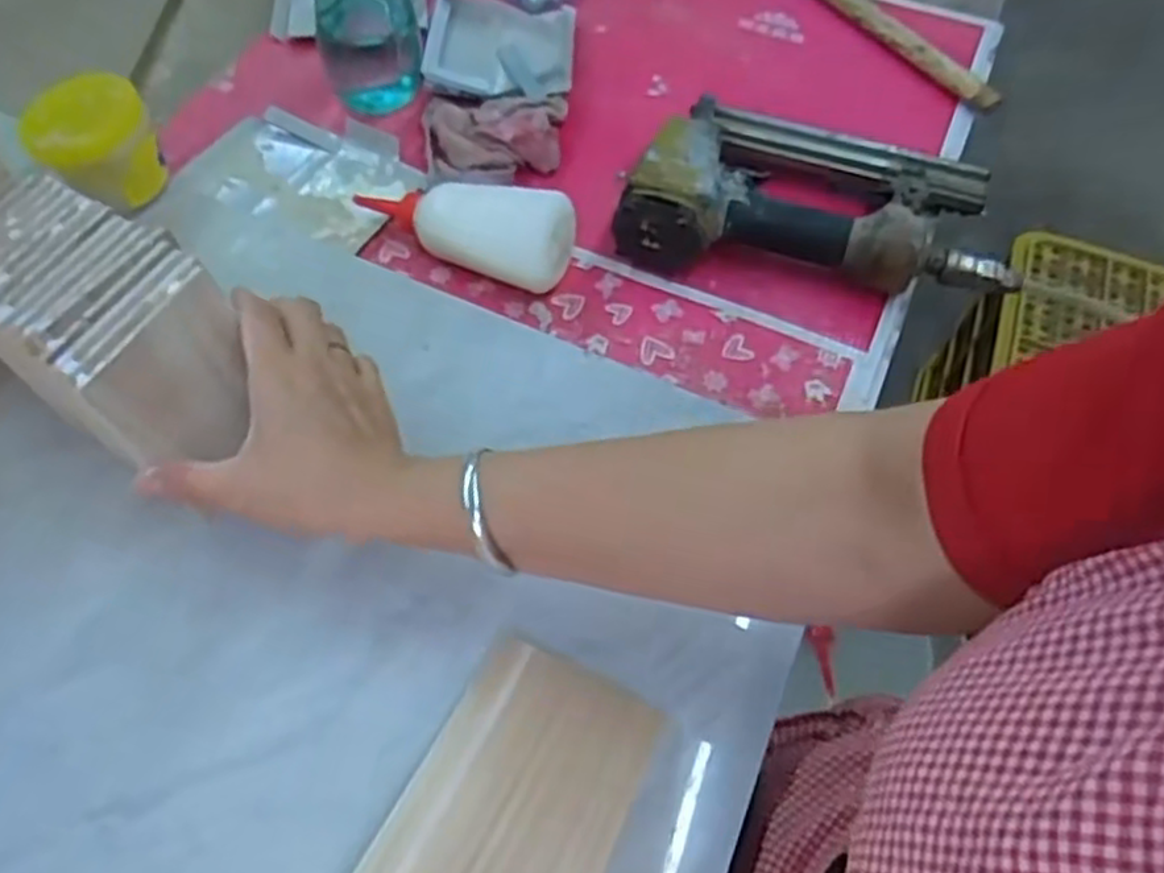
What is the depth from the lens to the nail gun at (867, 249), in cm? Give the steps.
Edge pixels: (612, 236), (1020, 280)
True span across the line of sight ≈ 28.5 cm
Span in pixels = √((1020 - 612)² + (280 - 236)²) = 410 px
Focal length ≈ 870 px
Depth = focal length × true span / span in pixels = 870 × 28.5 / 410 = 60.5 cm
